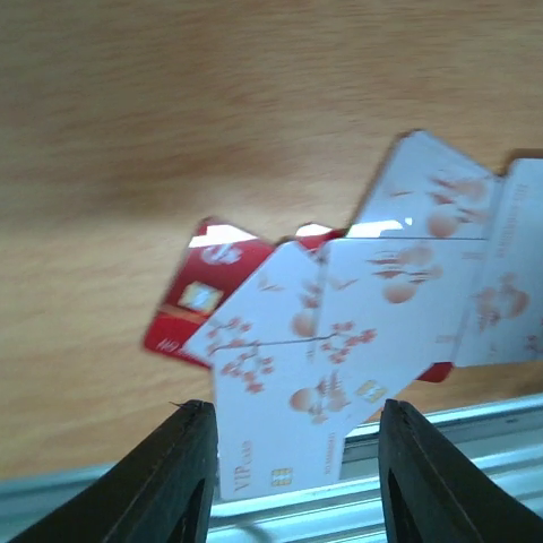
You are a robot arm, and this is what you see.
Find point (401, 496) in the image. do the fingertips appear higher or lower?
Higher
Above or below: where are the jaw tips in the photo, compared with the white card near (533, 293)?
Below
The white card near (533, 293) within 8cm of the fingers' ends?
No
